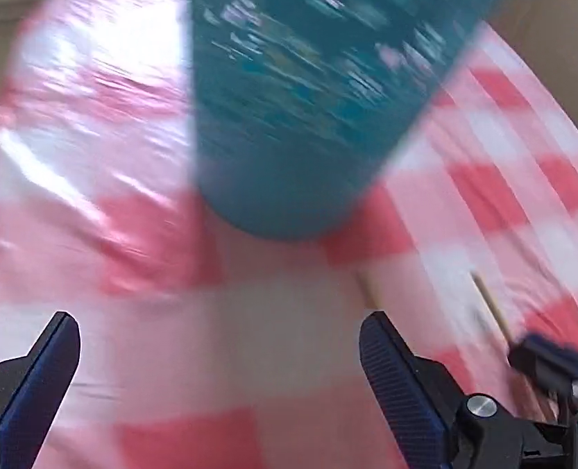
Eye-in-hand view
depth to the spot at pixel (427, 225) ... 24cm.
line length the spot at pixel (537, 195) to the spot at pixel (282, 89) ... 25cm.
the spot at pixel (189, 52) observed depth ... 15cm.
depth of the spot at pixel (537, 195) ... 29cm.
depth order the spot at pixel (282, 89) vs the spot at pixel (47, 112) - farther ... The spot at pixel (47, 112).
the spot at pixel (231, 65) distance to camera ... 13cm.
